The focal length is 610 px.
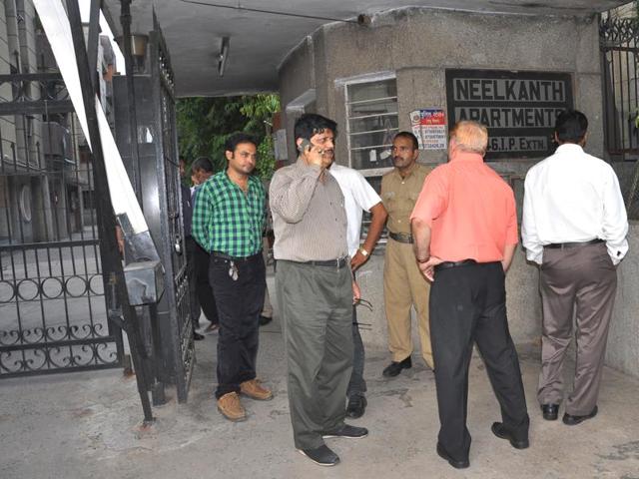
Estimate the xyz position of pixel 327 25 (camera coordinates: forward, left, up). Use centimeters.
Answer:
(589, -8, 207)

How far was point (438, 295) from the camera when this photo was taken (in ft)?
10.6

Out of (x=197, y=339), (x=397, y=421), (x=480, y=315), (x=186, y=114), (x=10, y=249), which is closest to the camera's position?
(x=480, y=315)

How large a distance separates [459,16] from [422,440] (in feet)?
12.6

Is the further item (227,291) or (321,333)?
(227,291)

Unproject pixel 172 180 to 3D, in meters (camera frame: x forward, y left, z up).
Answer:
(4.92, 1.19, 0.48)

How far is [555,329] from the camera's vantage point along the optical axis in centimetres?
377

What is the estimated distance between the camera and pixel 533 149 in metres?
5.93

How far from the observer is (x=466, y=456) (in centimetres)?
325

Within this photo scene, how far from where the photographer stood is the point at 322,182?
3561 millimetres

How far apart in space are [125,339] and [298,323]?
407 centimetres

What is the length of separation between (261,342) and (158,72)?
118 inches

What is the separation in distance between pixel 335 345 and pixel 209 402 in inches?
56.3

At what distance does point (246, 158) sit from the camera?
4246mm

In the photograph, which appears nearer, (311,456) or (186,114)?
(311,456)

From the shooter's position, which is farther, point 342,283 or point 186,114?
point 186,114

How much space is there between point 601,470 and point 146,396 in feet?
8.77

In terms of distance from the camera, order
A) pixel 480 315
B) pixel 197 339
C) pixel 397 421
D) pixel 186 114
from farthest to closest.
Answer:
1. pixel 186 114
2. pixel 197 339
3. pixel 397 421
4. pixel 480 315

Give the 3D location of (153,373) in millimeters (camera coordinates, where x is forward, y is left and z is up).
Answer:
(4418, 1203, -972)

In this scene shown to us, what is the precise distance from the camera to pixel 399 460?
11.1 feet

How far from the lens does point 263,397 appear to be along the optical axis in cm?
444

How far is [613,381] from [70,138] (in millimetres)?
5556

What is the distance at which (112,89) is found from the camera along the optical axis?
438 cm
